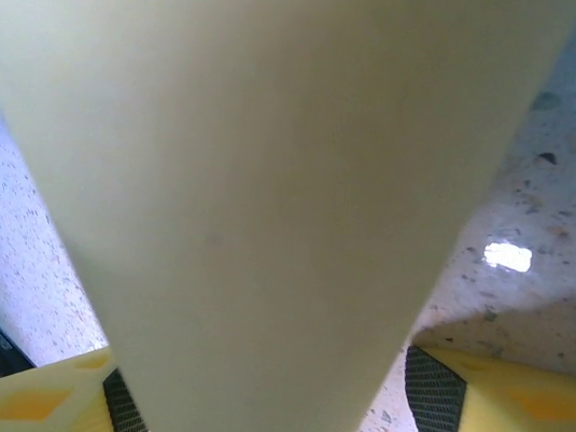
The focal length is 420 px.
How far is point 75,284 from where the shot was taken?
212mm

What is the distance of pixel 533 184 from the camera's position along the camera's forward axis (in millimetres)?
65

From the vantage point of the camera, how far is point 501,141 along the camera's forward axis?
6.4cm

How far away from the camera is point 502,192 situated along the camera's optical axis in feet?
0.22

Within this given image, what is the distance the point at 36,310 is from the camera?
0.936 feet

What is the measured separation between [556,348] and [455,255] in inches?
0.87

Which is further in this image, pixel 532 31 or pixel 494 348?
pixel 494 348

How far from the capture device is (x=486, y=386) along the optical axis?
0.07m

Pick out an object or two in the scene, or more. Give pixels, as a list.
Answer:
- sheet (255, 156)

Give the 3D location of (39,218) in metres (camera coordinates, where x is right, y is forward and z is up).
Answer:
(-0.125, 0.209, -0.001)

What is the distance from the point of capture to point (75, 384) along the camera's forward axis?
7.0 centimetres

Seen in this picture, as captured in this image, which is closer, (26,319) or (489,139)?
(489,139)

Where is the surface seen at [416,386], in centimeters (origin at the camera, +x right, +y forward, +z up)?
(2.8, 9.4, -3.7)

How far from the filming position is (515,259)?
0.234ft

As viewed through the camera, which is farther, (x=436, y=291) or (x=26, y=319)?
(x=26, y=319)

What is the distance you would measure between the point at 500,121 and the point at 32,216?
0.731 feet

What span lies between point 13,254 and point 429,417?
0.27m
